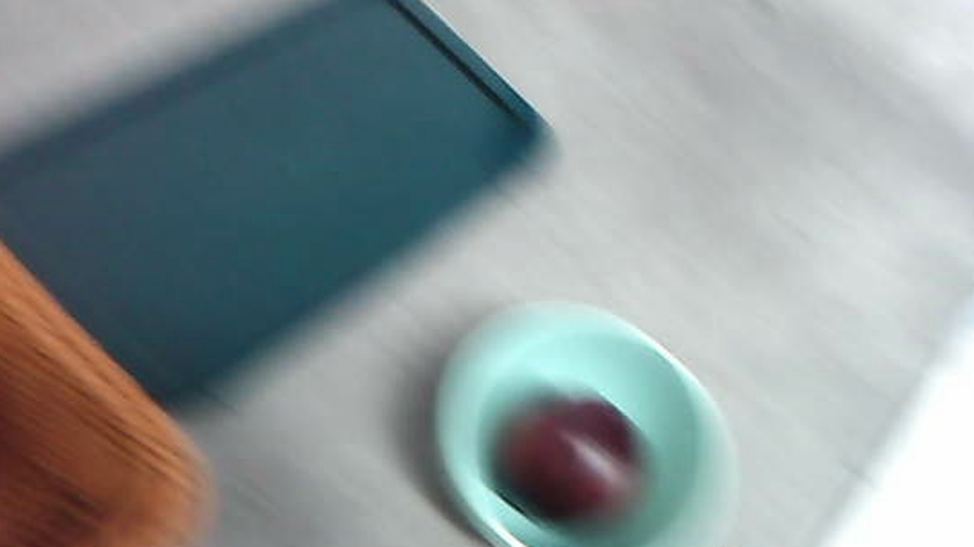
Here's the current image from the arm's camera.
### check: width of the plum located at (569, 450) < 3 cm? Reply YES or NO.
NO.

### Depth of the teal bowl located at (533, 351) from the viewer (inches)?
15.0 in.

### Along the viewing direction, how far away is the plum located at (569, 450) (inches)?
13.2 in.

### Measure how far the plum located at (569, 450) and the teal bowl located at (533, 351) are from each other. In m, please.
0.063 m.

